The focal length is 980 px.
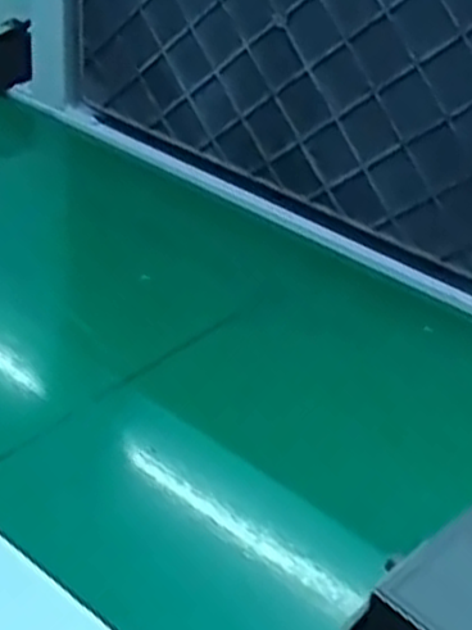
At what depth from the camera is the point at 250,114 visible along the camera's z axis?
0.658m

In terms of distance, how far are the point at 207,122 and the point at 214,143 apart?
1.6 cm

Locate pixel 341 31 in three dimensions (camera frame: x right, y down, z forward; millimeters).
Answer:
(64, -172, 578)

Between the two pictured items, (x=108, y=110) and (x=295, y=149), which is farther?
(x=108, y=110)

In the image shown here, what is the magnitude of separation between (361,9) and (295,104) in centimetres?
8.3

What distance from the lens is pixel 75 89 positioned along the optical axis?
2.546 feet

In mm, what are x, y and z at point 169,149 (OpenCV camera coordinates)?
(-52, -129, 758)

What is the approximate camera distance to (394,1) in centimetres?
54.5

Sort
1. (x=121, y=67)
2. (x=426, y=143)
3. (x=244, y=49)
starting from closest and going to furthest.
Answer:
(x=426, y=143)
(x=244, y=49)
(x=121, y=67)

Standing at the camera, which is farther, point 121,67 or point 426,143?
point 121,67

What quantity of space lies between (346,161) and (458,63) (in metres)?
0.104

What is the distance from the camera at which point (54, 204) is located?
894mm

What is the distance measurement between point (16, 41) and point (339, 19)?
13.39 inches

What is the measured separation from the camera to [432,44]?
0.540 m

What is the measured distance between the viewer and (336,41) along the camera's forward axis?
23.02 inches

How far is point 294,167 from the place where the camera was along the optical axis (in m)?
0.649

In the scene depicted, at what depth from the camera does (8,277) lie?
3.028ft

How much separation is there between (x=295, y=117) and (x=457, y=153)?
119 mm

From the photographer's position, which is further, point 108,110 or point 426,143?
point 108,110

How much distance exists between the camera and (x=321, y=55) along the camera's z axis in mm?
596

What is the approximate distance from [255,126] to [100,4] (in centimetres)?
16.9

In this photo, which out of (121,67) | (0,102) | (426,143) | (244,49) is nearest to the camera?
(426,143)

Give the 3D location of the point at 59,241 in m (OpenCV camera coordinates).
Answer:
(-0.163, -0.068, 0.912)
